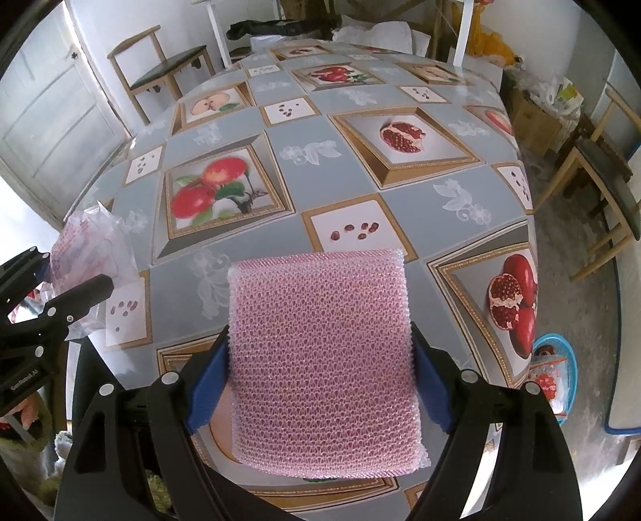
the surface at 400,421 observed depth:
7.8 centimetres
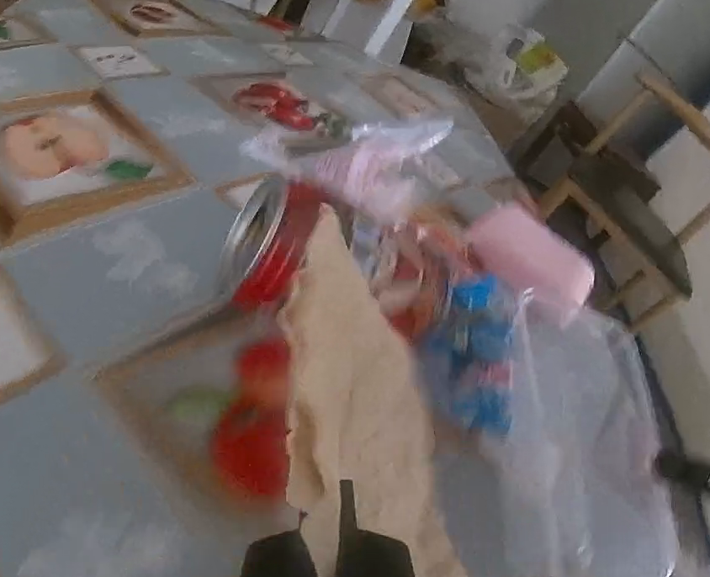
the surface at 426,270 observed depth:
23.0 centimetres
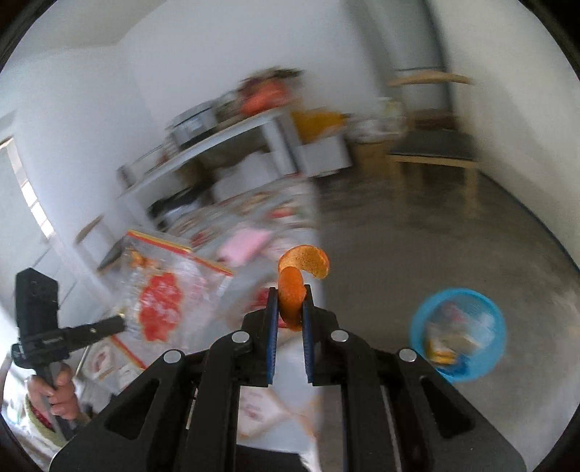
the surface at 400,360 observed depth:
6.1 centimetres
